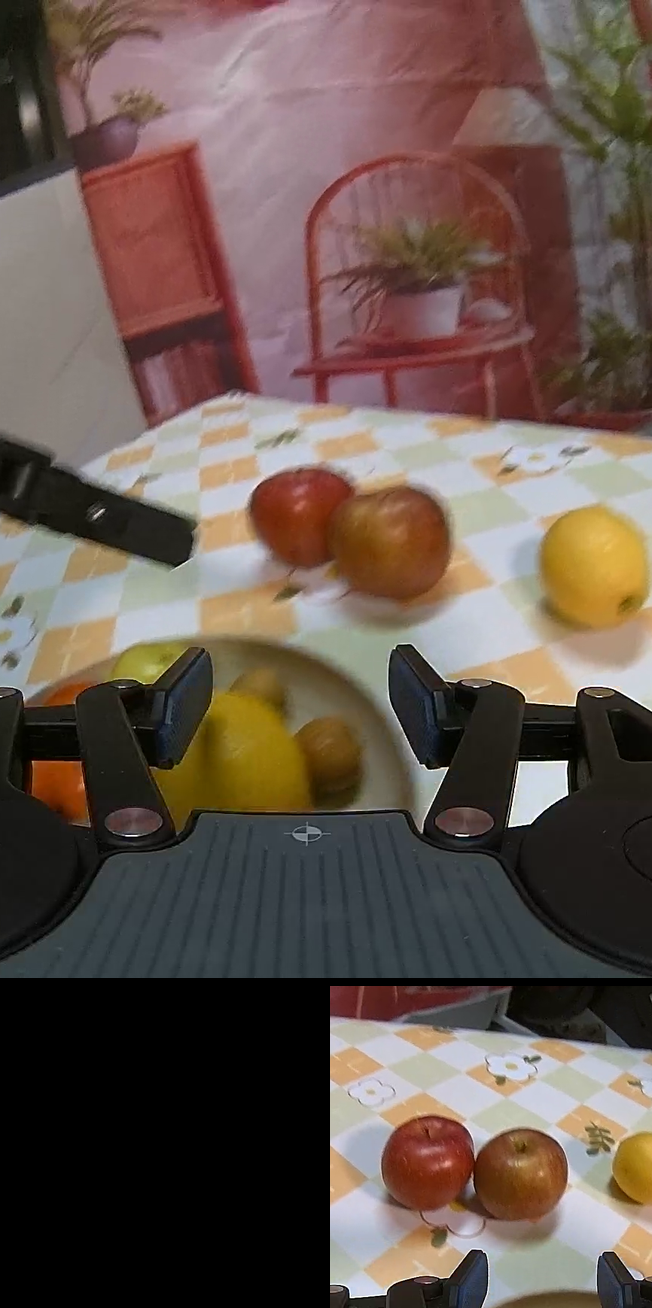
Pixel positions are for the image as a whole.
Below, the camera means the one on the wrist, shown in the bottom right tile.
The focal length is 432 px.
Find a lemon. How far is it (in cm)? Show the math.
Pixel: (651, 1168)
Endpoints: (650, 1131), (650, 1205)
Span in the image = 1205 - 1131 = 74 px
Actual span ≈ 5.8 cm
Depth = focal length * actual span / span in the image = 432 * 5.8 / 74 = 33.9 cm
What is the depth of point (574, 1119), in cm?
42.0
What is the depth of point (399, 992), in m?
0.99
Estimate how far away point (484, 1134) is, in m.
0.37
